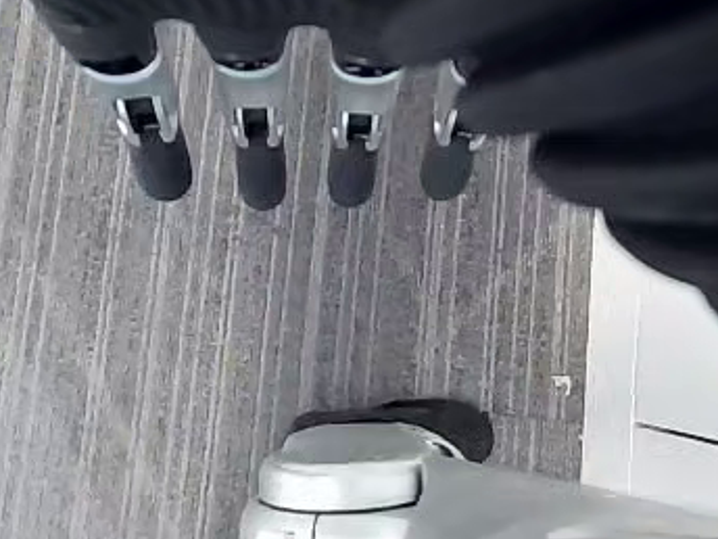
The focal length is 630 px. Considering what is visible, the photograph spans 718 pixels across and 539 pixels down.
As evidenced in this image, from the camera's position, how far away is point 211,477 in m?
0.576

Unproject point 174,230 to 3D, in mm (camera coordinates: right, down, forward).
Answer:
(-165, -36, 570)

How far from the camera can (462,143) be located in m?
0.199

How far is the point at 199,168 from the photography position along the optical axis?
57.1 cm

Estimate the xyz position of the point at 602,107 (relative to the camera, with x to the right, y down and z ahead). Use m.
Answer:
(0.029, -0.019, 0.072)

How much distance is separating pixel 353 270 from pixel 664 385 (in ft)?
0.873

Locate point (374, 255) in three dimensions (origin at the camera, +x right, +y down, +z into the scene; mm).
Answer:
(16, -13, 579)

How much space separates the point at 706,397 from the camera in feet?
1.361

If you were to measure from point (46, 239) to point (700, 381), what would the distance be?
20.85 inches

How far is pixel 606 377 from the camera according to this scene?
21.99 inches

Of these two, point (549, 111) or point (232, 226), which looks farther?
point (232, 226)

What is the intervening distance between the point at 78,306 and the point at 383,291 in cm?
27.0

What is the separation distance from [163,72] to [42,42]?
527 mm

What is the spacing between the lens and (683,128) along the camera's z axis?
0.078 metres

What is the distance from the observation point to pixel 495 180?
0.582m

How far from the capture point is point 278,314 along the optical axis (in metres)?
0.576

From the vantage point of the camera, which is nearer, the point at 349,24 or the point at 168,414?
the point at 349,24

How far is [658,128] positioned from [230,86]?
100mm

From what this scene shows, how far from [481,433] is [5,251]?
1.461 ft

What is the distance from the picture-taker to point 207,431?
575 millimetres

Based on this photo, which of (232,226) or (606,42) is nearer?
(606,42)
